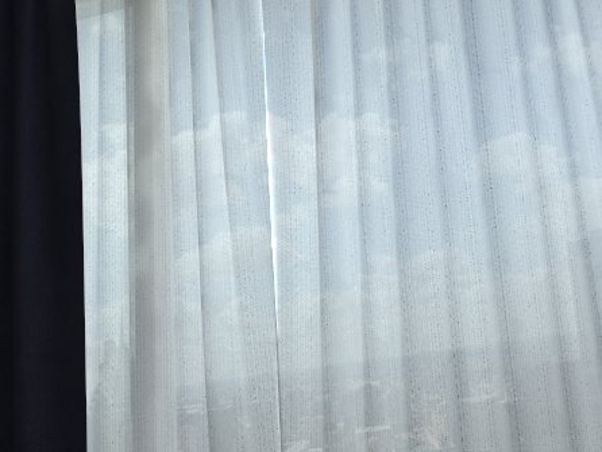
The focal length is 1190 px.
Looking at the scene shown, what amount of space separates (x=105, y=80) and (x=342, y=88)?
32.5 inches

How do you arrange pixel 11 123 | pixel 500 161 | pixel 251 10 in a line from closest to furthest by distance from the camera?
pixel 500 161
pixel 251 10
pixel 11 123

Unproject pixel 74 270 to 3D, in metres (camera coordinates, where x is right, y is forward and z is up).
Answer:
(-0.68, 3.64, -0.13)

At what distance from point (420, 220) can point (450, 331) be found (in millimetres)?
327

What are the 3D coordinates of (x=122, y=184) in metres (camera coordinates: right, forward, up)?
(-0.56, 3.78, 0.13)

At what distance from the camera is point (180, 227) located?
359 cm

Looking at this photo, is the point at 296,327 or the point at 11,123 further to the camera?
the point at 11,123

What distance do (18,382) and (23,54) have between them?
3.52 feet

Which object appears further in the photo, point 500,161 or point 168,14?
point 168,14

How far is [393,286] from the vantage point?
330 cm

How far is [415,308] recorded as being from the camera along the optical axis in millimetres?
3185

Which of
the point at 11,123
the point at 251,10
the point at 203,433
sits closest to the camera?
the point at 203,433

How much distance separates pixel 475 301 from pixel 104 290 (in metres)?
1.16

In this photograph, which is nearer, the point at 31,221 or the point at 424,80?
the point at 424,80

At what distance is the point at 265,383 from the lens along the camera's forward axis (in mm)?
3345

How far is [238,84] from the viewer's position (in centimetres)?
367

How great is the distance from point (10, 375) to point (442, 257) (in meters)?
1.40

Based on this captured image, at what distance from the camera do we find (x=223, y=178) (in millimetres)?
3609

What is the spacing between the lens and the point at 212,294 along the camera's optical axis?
11.3ft

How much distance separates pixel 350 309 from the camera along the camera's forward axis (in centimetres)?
332

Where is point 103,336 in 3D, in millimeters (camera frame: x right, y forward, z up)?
(-589, 3599, -330)

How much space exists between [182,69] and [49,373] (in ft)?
3.33

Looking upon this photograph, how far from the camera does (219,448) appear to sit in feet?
10.9
